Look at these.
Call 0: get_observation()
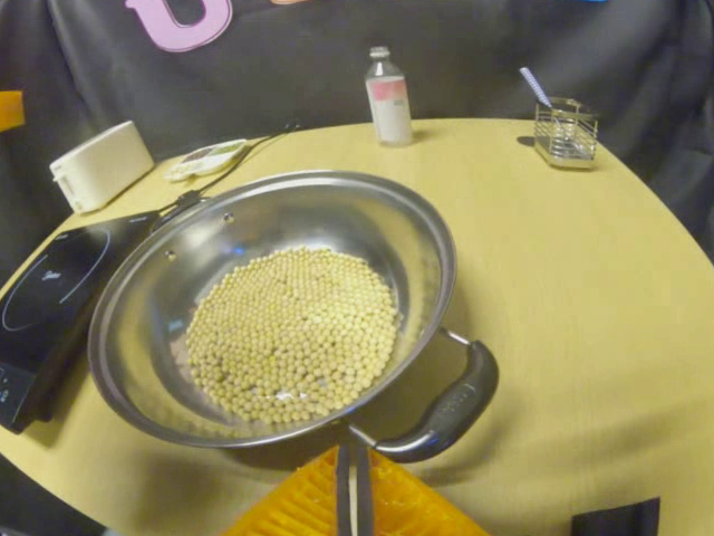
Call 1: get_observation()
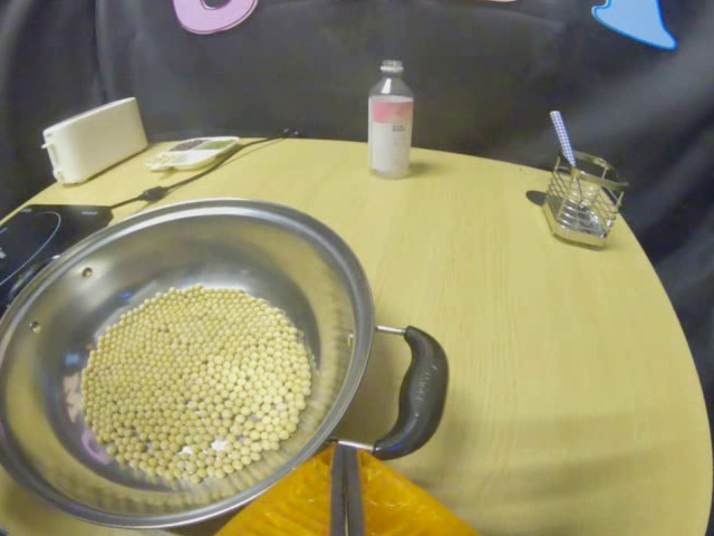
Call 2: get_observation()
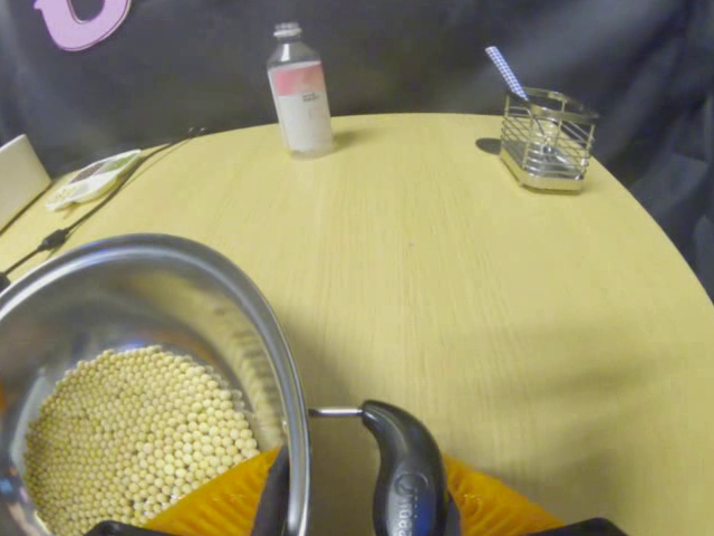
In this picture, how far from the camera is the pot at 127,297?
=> about 7.5 inches
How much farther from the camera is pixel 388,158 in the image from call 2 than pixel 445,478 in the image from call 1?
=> 8.8 inches
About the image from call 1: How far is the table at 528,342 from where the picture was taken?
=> about 10.2 inches
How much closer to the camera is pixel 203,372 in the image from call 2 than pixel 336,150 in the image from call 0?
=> 15.9 inches
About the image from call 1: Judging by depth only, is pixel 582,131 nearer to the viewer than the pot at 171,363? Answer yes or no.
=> no
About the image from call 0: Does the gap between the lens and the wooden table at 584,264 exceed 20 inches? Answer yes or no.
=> no
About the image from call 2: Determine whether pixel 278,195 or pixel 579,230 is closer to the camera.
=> pixel 579,230
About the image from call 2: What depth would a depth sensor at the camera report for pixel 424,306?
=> about 8.9 inches
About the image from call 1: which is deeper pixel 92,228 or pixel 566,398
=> pixel 92,228
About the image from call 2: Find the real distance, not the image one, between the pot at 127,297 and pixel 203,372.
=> about 2.9 inches
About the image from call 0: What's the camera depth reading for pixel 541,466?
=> about 6.4 inches
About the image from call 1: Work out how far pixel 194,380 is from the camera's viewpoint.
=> about 8.5 inches
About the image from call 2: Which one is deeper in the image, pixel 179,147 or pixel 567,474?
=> pixel 179,147
